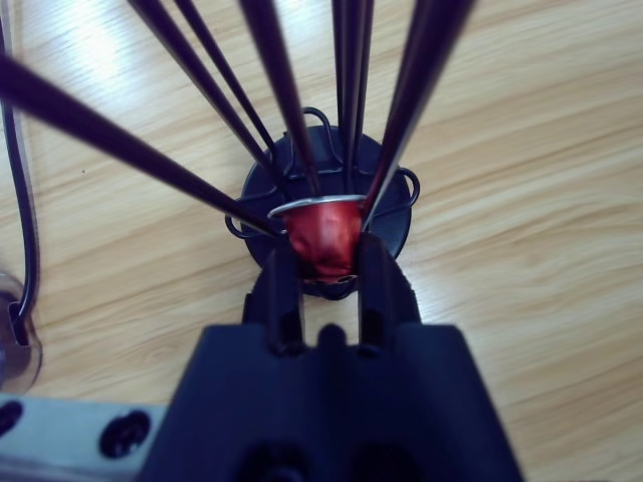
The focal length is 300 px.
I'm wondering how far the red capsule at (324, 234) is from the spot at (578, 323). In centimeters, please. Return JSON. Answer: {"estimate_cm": 19.0}
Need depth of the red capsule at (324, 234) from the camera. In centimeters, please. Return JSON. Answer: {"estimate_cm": 10.1}
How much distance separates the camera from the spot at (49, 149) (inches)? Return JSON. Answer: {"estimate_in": 8.3}
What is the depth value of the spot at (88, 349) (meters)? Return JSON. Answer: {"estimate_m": 0.202}
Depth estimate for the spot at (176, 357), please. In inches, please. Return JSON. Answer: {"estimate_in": 7.8}
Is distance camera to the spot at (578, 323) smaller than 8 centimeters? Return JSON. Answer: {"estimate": false}
